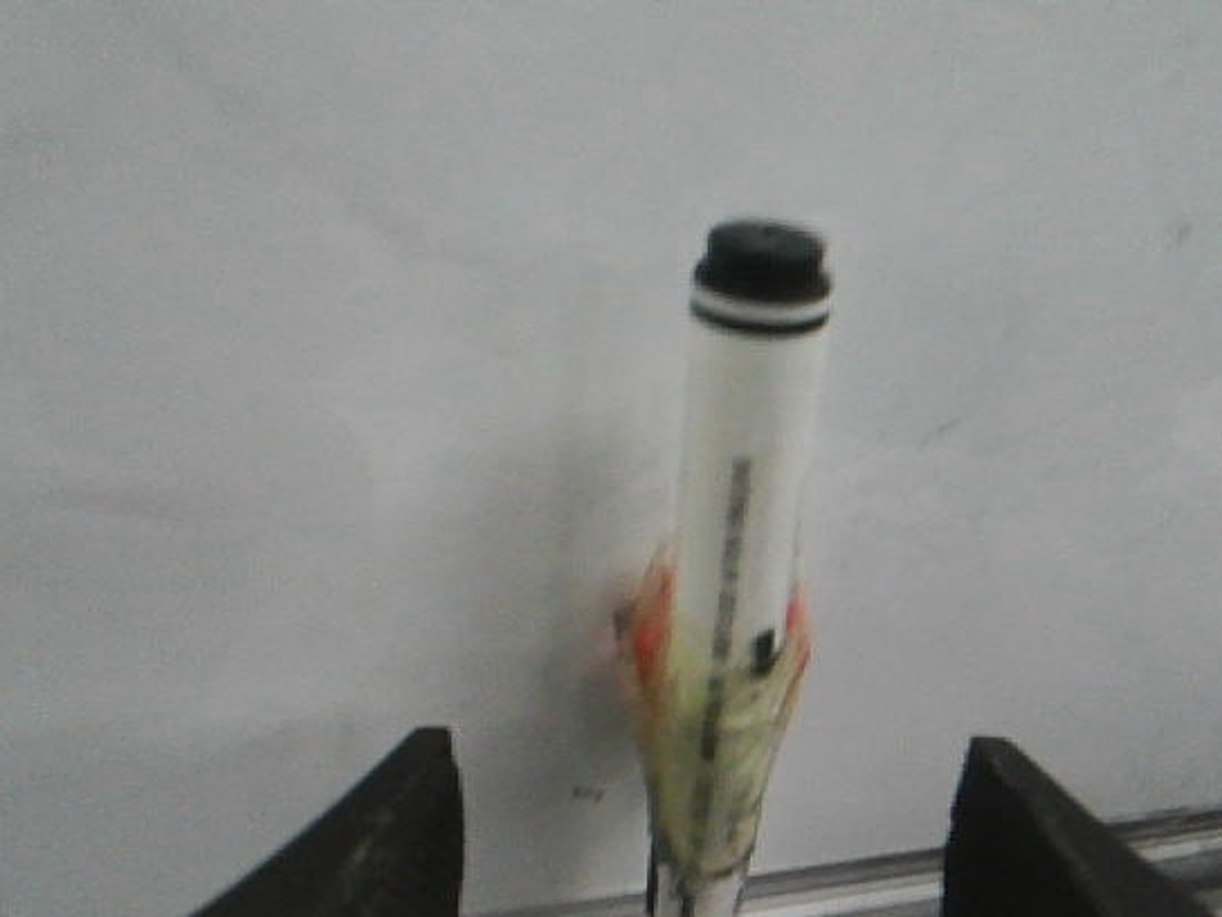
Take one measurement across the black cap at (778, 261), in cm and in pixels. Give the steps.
Real size ≈ 1.3 cm
Edges: (701, 261), (821, 261)
Apparent size = 821 - 701 = 120 px
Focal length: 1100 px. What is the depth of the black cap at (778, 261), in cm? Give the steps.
Depth = focal length · real size / apparent size = 1100 · 1.3 / 120 = 11.9 cm
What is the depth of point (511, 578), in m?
0.15
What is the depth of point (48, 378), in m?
0.11
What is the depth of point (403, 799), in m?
0.09
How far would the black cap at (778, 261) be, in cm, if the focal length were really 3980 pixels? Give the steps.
Depth = focal length · real size / apparent size = 3980 · 1.3 / 120 = 43.1 cm
